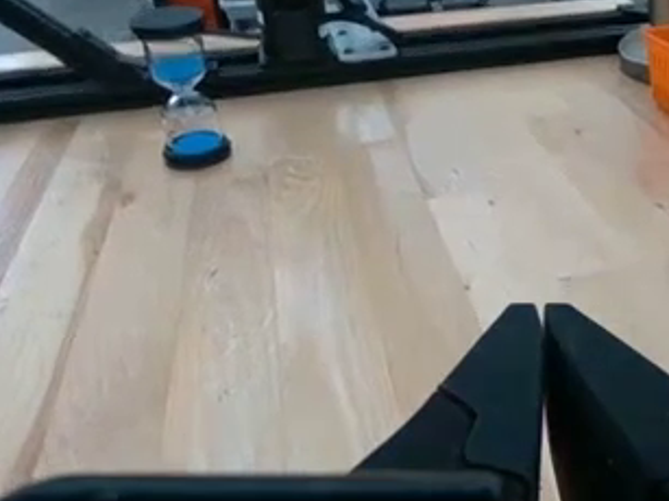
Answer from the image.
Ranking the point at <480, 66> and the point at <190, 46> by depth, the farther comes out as the point at <480, 66>.
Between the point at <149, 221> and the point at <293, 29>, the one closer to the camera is the point at <149, 221>.
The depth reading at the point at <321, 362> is 32.8 centimetres.
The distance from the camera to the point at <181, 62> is 48.0 centimetres.
